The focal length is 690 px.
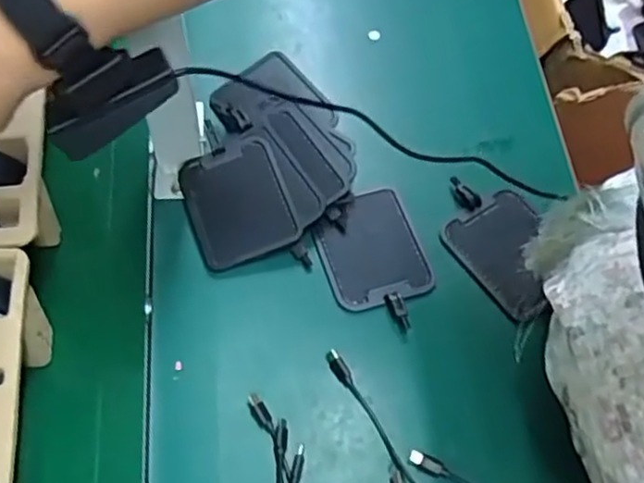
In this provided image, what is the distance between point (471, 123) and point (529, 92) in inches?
2.27

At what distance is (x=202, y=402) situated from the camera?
488 mm

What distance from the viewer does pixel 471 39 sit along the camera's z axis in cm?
66.9

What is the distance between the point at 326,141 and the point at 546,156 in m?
0.183

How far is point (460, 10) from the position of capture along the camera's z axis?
0.671 metres

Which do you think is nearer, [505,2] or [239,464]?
[239,464]

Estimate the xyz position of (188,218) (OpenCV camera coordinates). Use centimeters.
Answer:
(-11.1, -1.9, 56.9)

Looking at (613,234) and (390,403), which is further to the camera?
(390,403)

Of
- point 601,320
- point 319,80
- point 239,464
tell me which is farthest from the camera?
point 319,80

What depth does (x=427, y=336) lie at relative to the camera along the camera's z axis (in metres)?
0.525

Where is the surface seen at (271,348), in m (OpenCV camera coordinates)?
(-0.038, 0.080, 0.513)

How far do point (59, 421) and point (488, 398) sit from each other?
1.041 feet

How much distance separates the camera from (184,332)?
1.676 ft

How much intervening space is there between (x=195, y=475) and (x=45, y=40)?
299 millimetres

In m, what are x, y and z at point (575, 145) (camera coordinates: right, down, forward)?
(0.234, -0.089, 0.688)

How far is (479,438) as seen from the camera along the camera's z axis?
0.495 m

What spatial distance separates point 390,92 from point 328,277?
0.207 meters

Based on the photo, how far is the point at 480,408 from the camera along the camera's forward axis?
0.505 m

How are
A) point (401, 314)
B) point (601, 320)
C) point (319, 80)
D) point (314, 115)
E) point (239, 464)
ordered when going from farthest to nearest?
point (319, 80) → point (314, 115) → point (401, 314) → point (239, 464) → point (601, 320)

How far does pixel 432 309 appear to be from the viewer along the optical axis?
0.533 m

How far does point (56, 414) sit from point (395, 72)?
1.395ft

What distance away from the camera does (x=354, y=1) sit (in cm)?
66.4

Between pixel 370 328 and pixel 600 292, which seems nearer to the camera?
pixel 600 292
